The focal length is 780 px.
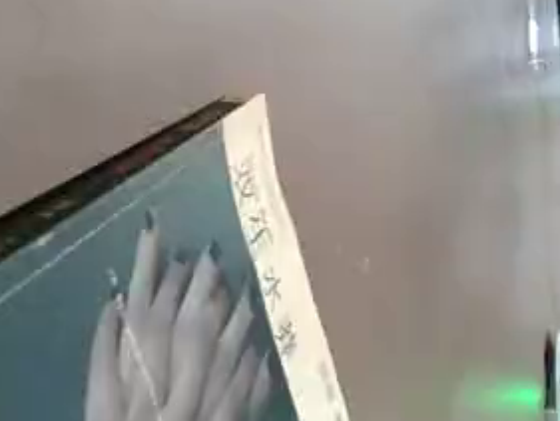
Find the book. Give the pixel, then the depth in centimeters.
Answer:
(156, 408), 21.3 centimeters

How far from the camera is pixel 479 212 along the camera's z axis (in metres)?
0.80

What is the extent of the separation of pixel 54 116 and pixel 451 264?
500 millimetres

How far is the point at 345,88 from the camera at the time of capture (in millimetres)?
468

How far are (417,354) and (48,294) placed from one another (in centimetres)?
42.0

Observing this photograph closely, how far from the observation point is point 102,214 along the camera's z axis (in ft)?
0.66

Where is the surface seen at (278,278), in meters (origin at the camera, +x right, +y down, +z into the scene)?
(-0.001, 0.028, 0.315)

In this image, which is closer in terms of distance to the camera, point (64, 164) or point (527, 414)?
point (64, 164)

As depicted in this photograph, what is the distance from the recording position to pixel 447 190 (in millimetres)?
681

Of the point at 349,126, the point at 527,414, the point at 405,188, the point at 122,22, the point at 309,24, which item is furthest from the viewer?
the point at 527,414

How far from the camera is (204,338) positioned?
24.9 centimetres

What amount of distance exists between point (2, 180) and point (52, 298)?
0.155 ft

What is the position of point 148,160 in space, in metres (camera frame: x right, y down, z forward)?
(-0.040, -0.015, 0.232)

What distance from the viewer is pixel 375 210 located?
500 millimetres

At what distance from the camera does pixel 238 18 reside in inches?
13.57

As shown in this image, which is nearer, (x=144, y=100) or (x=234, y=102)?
(x=144, y=100)

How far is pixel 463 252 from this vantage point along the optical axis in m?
0.72

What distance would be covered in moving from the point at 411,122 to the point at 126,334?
423 mm
